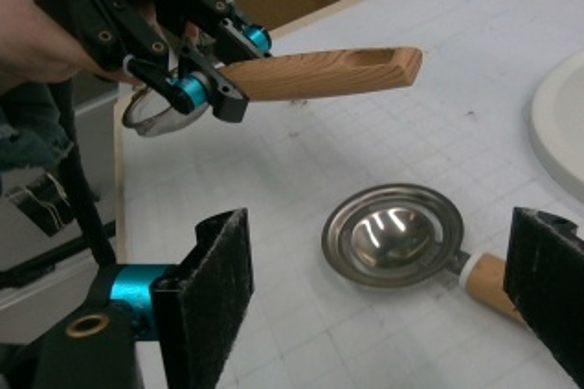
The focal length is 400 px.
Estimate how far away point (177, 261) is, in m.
0.25
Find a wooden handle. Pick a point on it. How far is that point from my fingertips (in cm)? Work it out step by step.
Where the fingertips would meet: pixel (369, 242), depth: about 11.2 cm
Wooden handle: pixel (336, 72), depth: about 16.6 cm
Forward = object depth - fingertip depth = 16.6 - 11.2 = 5.4 cm
Right of the fingertips: about -0.9 cm
Down from the fingertips: about -6.8 cm
Distance = sqrt(forward^2 + right^2 + down^2) = sqrt(5.4^2 + (-0.9)^2 + (-6.8)^2) = 8.7 cm
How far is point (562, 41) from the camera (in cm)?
32.3
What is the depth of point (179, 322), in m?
0.07
